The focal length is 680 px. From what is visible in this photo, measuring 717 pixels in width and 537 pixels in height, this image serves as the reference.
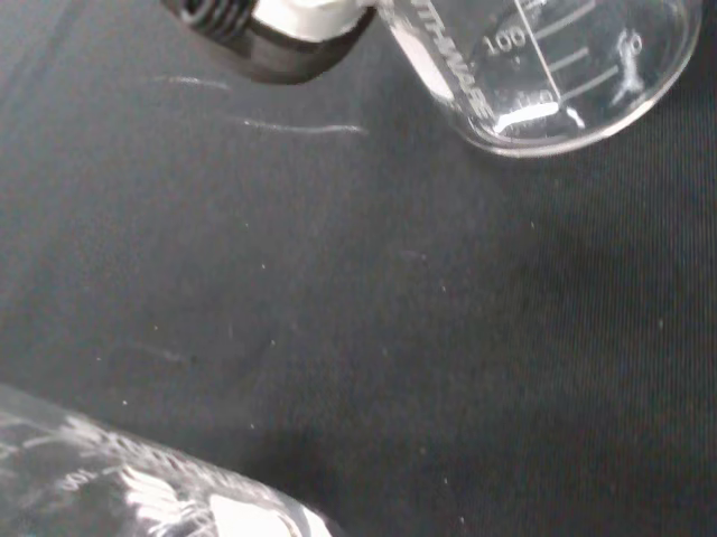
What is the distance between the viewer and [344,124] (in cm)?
21.7

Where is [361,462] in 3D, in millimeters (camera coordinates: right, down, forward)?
(0, 43, 154)

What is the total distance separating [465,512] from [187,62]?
231mm

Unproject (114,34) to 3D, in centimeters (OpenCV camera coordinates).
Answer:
(-12.7, -12.1, 35.5)

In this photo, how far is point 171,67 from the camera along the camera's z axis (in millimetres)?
301

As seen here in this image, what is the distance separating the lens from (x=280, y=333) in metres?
0.19

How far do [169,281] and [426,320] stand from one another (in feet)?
0.33

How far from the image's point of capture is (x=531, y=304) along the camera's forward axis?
0.15 meters

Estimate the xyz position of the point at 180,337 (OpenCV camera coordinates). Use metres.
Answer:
(-0.055, 0.021, 0.208)

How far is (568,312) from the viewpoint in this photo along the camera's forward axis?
145 mm

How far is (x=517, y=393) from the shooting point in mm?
142

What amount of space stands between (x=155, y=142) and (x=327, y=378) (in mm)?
151

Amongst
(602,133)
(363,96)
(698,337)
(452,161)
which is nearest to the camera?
(698,337)

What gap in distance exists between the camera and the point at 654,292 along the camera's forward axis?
0.451ft

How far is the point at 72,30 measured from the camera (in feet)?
1.28

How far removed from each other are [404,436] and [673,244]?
0.07 metres

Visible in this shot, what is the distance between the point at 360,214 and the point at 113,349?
0.10 meters

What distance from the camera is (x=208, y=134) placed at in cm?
25.7

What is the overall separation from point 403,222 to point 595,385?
69 mm

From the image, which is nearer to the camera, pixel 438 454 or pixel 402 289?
pixel 438 454

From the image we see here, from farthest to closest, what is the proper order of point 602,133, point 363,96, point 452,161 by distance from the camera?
point 363,96
point 452,161
point 602,133

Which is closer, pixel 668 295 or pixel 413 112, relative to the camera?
pixel 668 295

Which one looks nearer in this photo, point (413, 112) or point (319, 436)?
point (319, 436)
